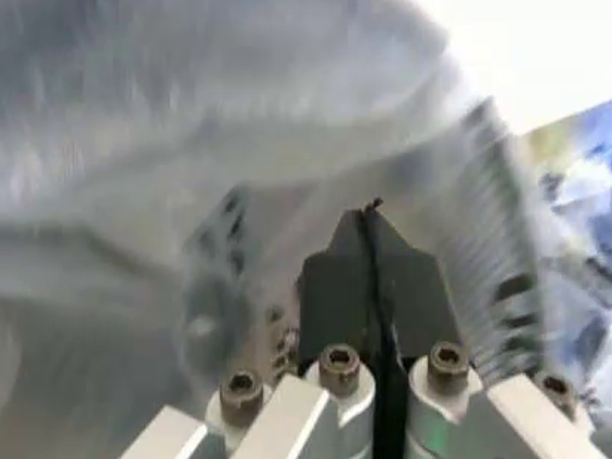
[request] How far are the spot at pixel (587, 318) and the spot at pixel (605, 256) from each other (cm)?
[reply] 22.9 centimeters
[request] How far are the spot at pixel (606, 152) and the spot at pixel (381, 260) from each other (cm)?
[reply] 76.0 centimeters
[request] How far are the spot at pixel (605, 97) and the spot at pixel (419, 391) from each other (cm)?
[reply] 56.6 centimeters
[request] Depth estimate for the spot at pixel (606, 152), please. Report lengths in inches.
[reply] 28.4 inches
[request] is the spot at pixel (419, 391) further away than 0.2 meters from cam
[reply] no
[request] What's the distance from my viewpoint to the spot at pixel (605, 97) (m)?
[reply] 0.533 meters
